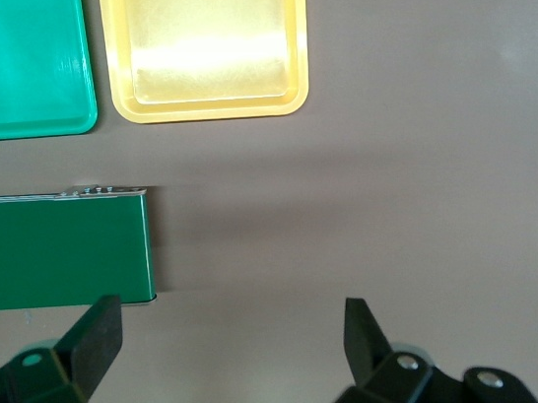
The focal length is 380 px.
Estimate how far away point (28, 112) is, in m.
0.53
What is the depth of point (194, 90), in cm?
53.7
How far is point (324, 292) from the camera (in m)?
0.60
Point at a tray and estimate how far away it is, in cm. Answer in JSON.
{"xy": [203, 8], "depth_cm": 51.7}
